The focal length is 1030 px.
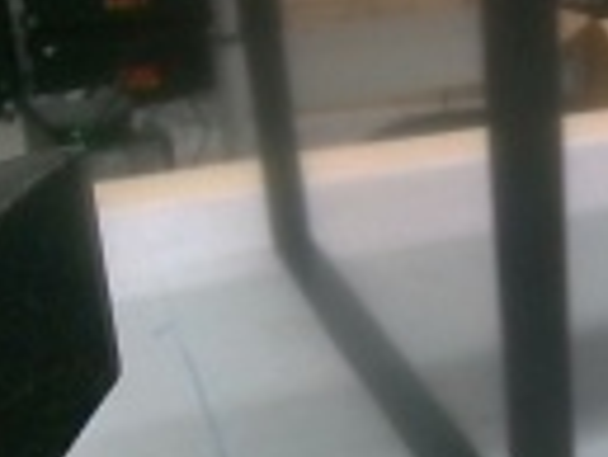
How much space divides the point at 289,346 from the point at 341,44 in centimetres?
10.1

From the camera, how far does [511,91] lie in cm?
17.4

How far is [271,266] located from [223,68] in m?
1.42

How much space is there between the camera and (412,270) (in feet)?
0.84

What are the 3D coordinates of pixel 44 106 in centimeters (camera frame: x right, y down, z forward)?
(-40.3, -20.0, 174.1)

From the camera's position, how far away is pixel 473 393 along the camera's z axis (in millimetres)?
237

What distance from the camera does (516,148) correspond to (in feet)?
0.58

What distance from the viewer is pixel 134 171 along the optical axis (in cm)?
163.3

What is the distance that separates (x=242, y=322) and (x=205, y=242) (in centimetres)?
6.7

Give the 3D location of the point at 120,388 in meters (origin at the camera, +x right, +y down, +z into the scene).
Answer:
(-0.051, 0.046, 0.321)

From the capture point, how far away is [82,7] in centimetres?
280.9

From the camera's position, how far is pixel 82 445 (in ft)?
0.97

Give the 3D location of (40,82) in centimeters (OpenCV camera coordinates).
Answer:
(-68.1, -39.4, 288.1)

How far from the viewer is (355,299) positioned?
12.06 inches

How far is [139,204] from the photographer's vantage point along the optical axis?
453 mm

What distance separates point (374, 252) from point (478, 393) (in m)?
0.06

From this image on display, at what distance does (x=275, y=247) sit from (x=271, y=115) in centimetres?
5.8
